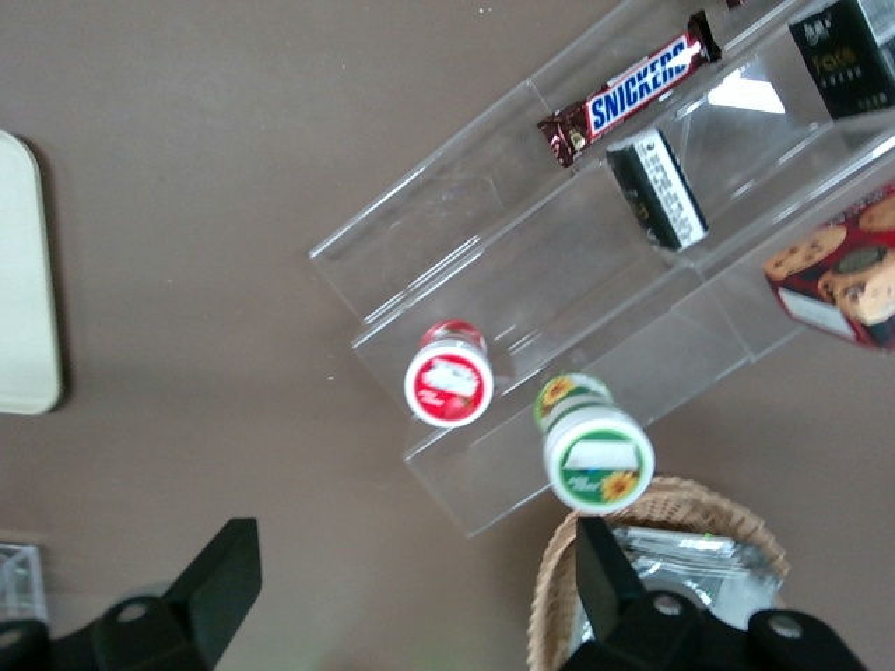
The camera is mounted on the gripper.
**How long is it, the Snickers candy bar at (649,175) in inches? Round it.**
3

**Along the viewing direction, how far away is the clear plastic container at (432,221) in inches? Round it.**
19

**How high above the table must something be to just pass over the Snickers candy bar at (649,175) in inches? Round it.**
6

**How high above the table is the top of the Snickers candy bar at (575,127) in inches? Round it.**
2

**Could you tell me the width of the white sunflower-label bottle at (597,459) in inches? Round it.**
2

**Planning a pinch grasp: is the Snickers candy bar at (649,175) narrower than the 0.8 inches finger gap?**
no

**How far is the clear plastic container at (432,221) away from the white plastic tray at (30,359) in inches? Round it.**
16

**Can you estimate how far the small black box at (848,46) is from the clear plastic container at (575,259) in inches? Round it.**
8

